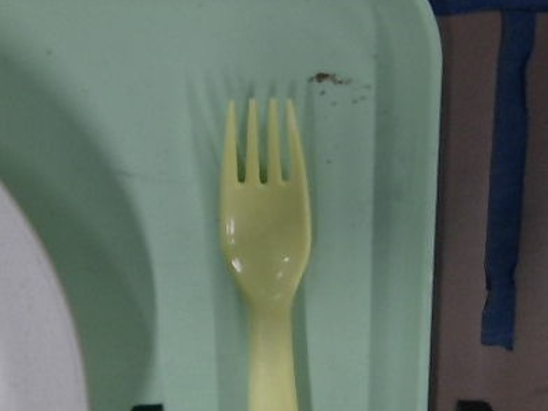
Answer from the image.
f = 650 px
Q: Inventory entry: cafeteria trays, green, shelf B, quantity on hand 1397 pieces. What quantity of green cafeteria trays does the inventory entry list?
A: The entry lists 1397 pieces.
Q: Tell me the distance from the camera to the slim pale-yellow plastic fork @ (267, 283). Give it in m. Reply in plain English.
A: Maybe 0.185 metres.
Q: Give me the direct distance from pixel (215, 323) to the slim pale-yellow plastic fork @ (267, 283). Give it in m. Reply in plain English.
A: Straight line: 0.020 metres.
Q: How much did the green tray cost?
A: Can't tell from the photo
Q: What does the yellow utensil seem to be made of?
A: Plastic
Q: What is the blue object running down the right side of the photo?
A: A strip of blue tape
